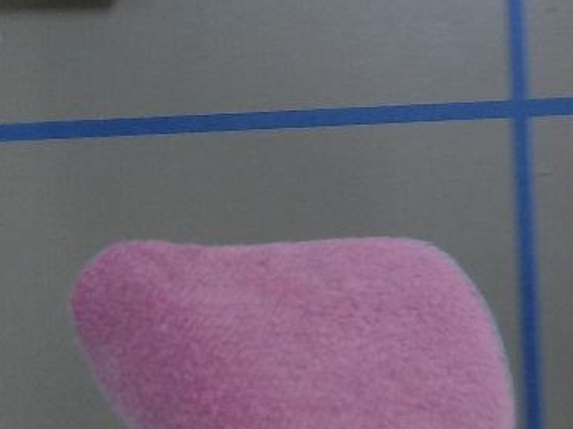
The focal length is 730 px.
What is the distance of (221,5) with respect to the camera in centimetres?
42.4

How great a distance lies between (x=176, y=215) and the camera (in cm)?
41.4

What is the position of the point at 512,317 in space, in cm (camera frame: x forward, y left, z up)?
(39.2, -12.4, -5.7)

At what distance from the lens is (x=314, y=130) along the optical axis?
16.24 inches

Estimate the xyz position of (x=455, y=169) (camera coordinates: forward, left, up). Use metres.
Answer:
(0.403, -0.095, 0.025)

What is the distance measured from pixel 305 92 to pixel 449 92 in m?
0.081

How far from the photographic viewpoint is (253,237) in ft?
1.343

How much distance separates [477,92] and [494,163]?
42 mm

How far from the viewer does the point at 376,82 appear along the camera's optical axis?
41.2cm

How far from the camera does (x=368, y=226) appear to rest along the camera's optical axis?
0.404 m

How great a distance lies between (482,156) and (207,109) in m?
0.157

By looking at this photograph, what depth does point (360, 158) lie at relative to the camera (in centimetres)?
40.9

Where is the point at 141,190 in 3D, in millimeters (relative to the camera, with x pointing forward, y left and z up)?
(417, 81, 14)

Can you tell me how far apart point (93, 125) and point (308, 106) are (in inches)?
4.78

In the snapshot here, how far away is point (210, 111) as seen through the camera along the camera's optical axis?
1.373 feet

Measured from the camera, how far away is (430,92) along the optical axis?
1.342 feet

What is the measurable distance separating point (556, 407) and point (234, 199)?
211mm

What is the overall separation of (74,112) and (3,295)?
109 mm
